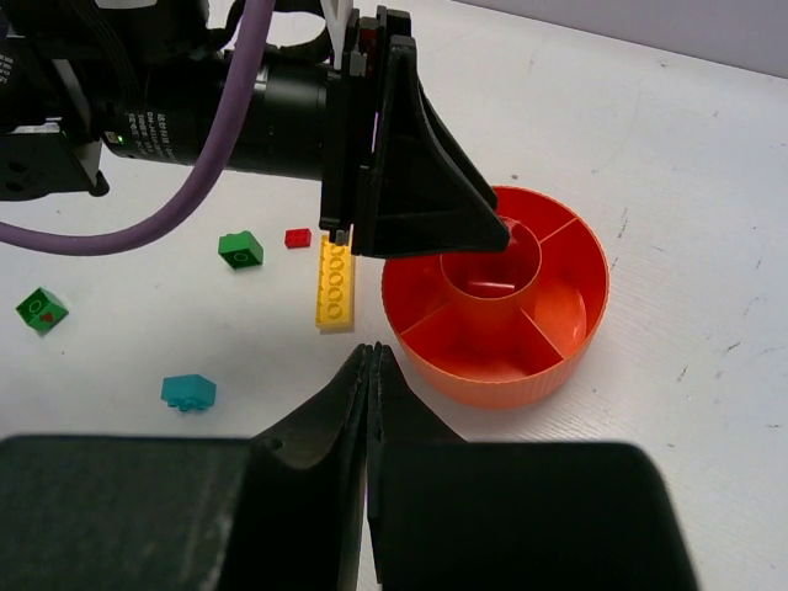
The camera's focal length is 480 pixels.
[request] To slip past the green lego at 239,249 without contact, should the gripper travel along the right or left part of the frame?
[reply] right
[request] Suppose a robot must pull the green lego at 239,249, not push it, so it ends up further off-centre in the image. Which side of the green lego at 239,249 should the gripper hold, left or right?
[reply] left
